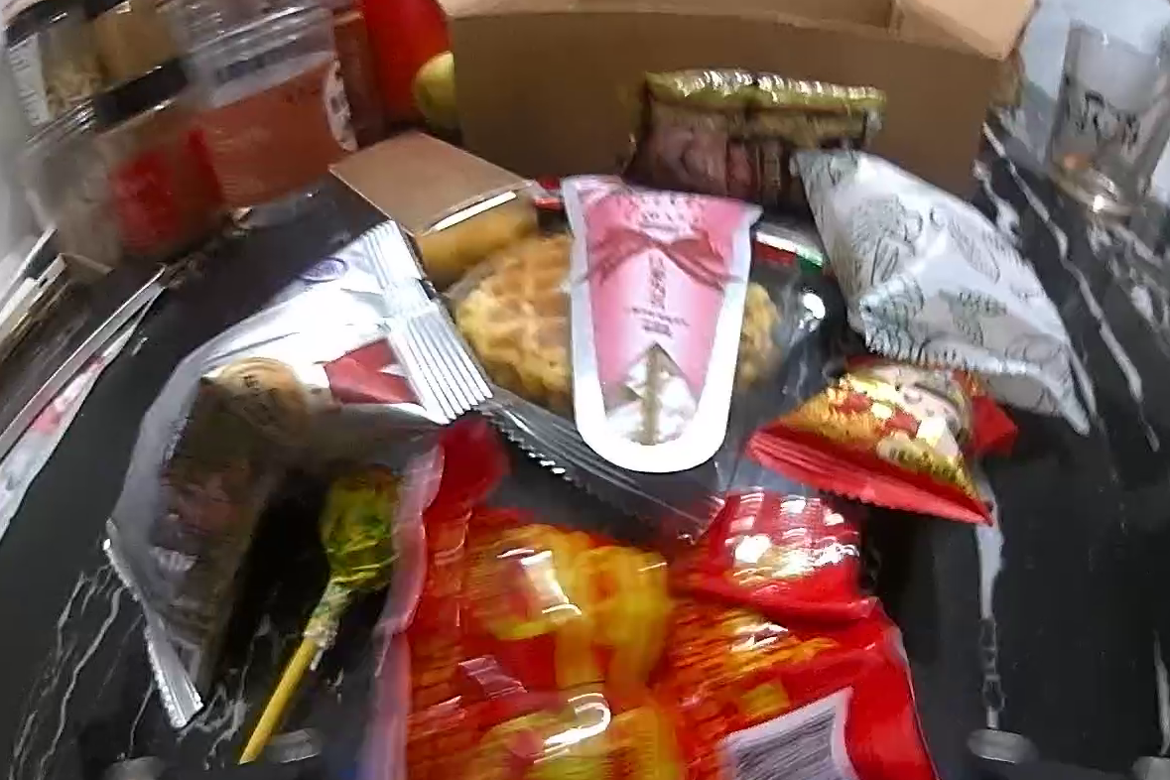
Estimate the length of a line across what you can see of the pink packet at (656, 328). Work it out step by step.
True span ≈ 3.7 cm
Endpoints: (571, 316), (738, 341)
Apparent span = √((738 - 571)² + (341 - 316)²) = 169 px
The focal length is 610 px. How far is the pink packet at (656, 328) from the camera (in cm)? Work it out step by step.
Distance from the camera = focal length × true span / apparent span = 610 × 3.7 / 169 = 13.4 cm
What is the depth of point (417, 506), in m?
0.10
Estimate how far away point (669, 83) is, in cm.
17.1
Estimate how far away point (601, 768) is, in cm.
7.9
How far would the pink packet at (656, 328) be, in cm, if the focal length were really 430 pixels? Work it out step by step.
Distance from the camera = focal length × true span / apparent span = 430 × 3.7 / 169 = 9.4 cm
